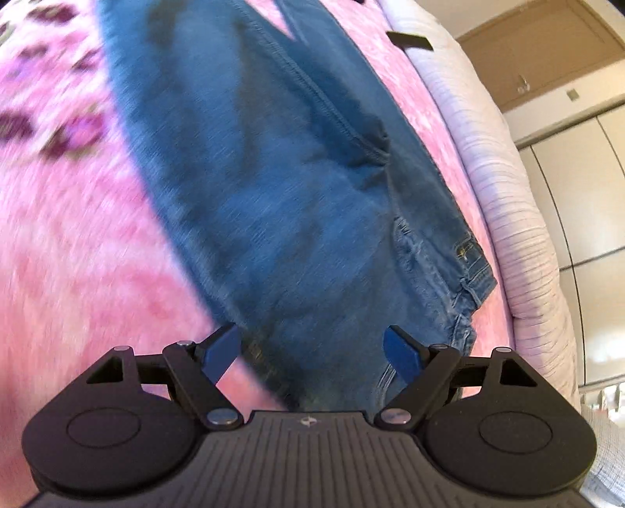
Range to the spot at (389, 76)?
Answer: 0.536 meters.
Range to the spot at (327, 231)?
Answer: 0.218 meters.
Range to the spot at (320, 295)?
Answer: 0.198 meters.
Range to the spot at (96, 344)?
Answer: 0.110 meters.
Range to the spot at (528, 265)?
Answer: 0.535 meters.
